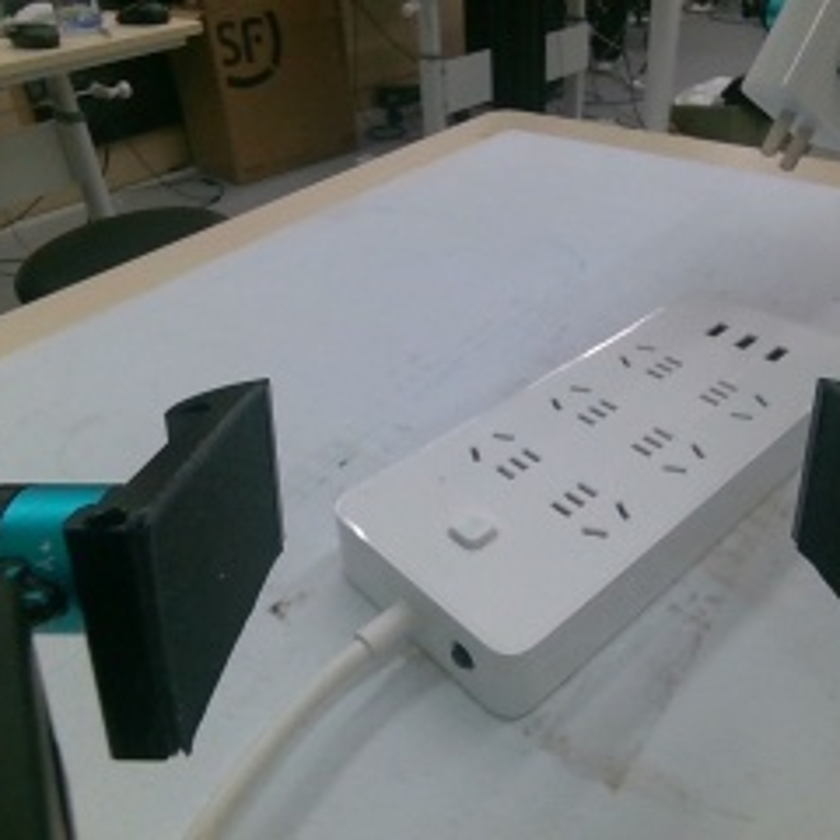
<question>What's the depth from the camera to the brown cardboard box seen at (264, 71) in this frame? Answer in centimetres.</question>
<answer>248.0 centimetres.</answer>
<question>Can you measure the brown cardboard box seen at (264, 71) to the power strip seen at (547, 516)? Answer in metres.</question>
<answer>2.625 metres.</answer>
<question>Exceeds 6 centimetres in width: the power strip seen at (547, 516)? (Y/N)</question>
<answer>Y.</answer>
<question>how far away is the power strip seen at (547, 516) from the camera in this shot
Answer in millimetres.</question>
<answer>241 millimetres.</answer>
